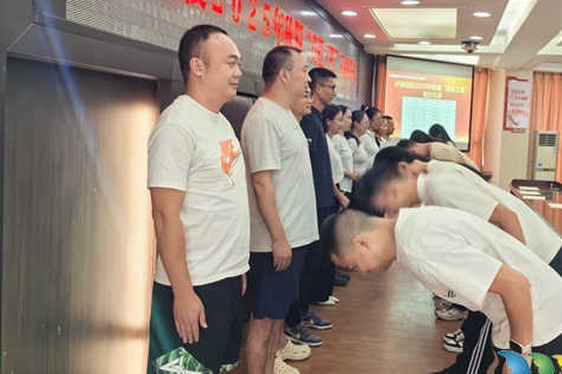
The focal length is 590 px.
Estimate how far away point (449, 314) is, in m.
4.421
